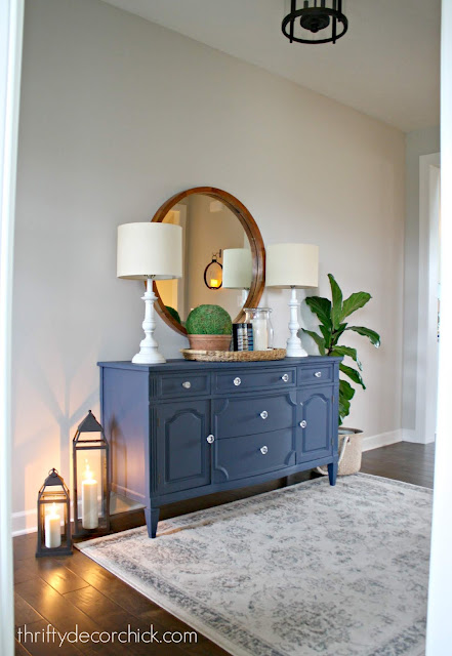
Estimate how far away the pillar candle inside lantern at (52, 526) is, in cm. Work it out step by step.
Endpoints: (53, 503), (53, 548)
Actual size ≈ 19.7 cm
Size in the image = 548 - 503 = 45 px
Focal length ≈ 560 px
Depth = focal length × actual size / size in the image = 560 × 19.7 / 45 = 245.2 cm
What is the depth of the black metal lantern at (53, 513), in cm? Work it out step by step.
Endpoints: (54, 468), (53, 555)
Actual size ≈ 38.5 cm
Size in the image = √((54 - 53)² + (555 - 468)²) = 87 px
Depth = focal length × actual size / size in the image = 560 × 38.5 / 87 = 247.8 cm
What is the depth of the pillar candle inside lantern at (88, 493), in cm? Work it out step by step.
Endpoints: (87, 464), (87, 530)
Actual size ≈ 31.8 cm
Size in the image = 530 - 464 = 66 px
Depth = focal length × actual size / size in the image = 560 × 31.8 / 66 = 269.8 cm
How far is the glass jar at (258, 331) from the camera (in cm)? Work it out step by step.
Endpoints: (258, 307), (259, 351)
Actual size ≈ 26.7 cm
Size in the image = √((259 - 258)² + (351 - 307)²) = 44 px
Depth = focal length × actual size / size in the image = 560 × 26.7 / 44 = 339.8 cm
